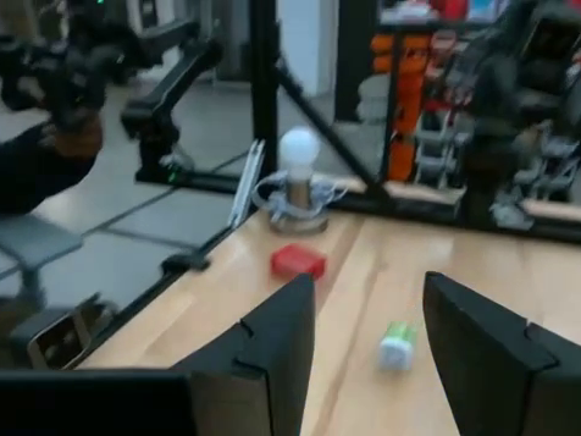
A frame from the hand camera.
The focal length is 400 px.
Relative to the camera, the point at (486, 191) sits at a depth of 582 millimetres.
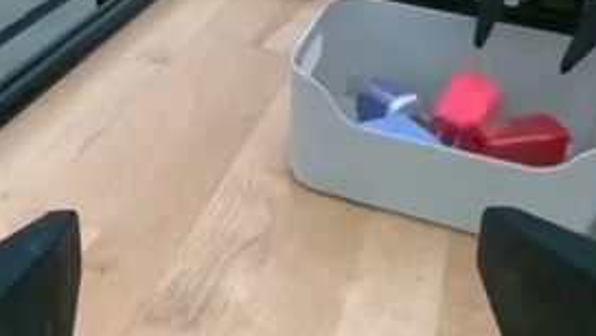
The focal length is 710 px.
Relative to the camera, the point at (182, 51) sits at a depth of 588 millimetres.
